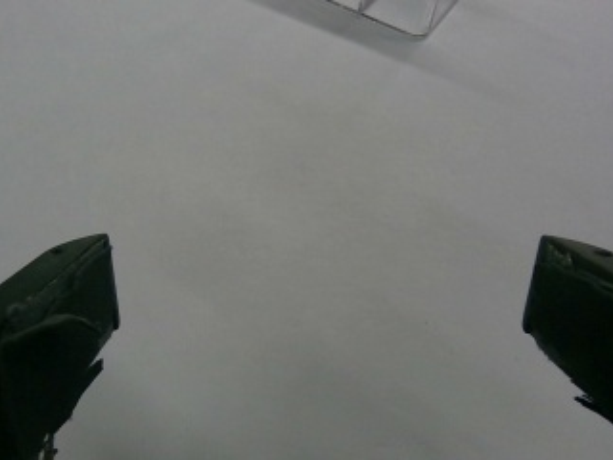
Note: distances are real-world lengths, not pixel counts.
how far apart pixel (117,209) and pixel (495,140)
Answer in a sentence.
I'd say 19.2 cm.
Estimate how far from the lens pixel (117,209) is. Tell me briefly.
Somewhere near 19.9 cm.
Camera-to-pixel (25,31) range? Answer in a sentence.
It's 25.5 cm away.
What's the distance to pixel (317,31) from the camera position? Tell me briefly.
Around 25.2 cm.
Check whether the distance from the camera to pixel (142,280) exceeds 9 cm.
Yes.
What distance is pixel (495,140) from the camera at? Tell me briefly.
Around 21.7 cm.
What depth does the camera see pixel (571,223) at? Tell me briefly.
Depth: 19.7 cm.
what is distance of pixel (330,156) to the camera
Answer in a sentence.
That's 21.3 cm.
